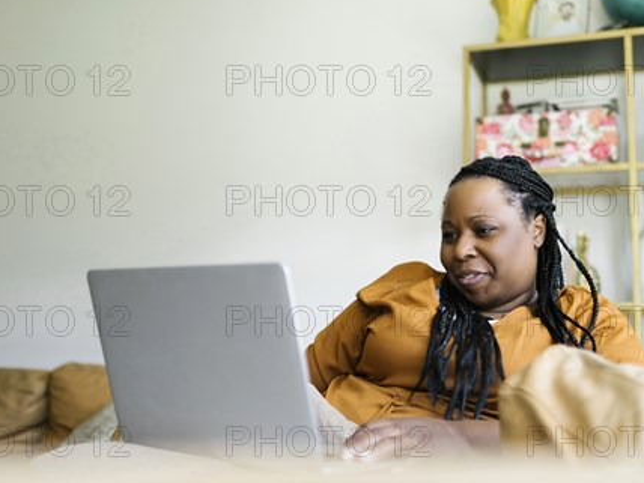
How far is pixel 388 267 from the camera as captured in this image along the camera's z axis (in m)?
3.12

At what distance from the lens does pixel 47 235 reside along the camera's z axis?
371 centimetres

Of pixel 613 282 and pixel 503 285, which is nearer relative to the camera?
pixel 503 285

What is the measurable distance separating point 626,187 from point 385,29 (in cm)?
103

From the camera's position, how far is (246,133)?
3.41 m

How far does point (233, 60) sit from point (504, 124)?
1.20m

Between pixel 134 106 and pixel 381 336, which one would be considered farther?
pixel 134 106

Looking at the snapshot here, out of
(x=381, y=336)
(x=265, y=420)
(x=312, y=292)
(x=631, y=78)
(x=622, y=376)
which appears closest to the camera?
(x=622, y=376)

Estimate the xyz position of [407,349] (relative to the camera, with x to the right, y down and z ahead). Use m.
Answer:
(0.16, 0.21, 1.74)

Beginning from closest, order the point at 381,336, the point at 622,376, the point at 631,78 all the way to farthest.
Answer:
the point at 622,376, the point at 381,336, the point at 631,78

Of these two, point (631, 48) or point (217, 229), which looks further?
point (217, 229)

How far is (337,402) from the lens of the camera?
5.81ft

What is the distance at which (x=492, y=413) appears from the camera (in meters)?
1.66

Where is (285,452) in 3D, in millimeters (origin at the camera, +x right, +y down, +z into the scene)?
(-46, 264, 1136)

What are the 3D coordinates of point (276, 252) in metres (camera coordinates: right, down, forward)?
(-0.17, 0.04, 3.30)

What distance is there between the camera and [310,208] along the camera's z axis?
3.27 meters

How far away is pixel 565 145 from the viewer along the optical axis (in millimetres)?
2666

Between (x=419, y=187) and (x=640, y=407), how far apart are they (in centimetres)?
252

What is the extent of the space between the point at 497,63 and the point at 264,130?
3.02ft

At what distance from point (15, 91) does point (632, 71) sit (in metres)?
2.50

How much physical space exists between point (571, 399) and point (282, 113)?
2.80m

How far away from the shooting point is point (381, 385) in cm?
179

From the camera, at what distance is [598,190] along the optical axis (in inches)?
114
